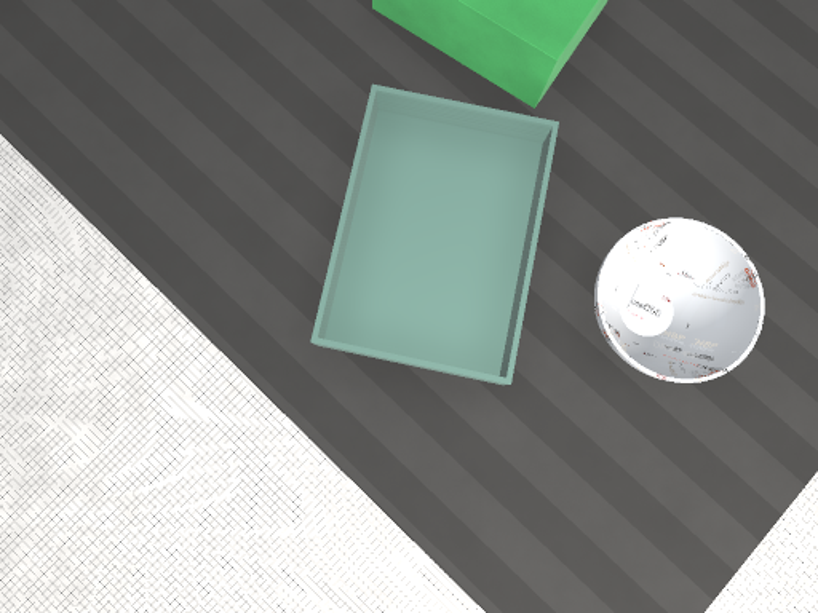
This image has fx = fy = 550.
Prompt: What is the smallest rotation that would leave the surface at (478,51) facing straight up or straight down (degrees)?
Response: 90

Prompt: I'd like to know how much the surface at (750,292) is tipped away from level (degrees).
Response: 79

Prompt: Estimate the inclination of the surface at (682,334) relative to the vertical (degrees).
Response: 47

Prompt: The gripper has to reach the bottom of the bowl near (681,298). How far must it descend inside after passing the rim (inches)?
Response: 2.3

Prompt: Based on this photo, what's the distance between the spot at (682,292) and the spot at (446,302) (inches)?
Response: 7.7

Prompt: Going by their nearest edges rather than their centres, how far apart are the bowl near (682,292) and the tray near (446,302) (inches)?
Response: 1.9

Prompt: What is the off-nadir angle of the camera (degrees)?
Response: 8

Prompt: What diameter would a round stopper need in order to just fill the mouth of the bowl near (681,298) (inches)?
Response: 4.6

